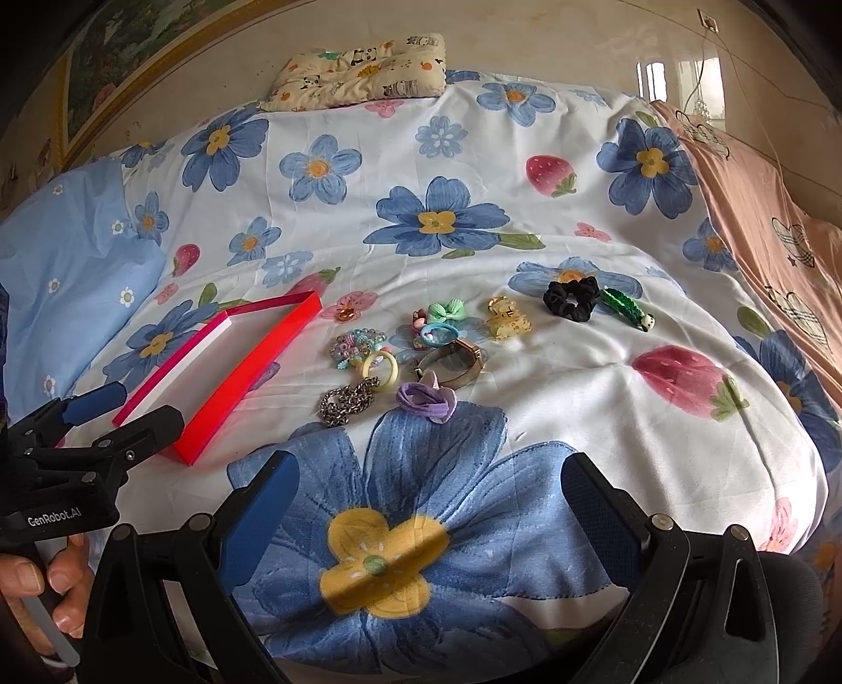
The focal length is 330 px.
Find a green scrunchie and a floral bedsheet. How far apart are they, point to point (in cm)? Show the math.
Green scrunchie: at (454, 310), depth ≈ 34.8 cm
Floral bedsheet: at (428, 549), depth ≈ 16.2 cm
Difference in the image plane ≈ 16.4 cm
Depth difference = 34.8 − 16.2 = 18.6 cm
Total distance = √(difference in the image plane² + depth difference²) = √(16.4² + 18.6²) = 24.8 cm
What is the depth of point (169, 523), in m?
0.167
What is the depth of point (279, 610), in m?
0.136
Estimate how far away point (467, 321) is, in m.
0.355
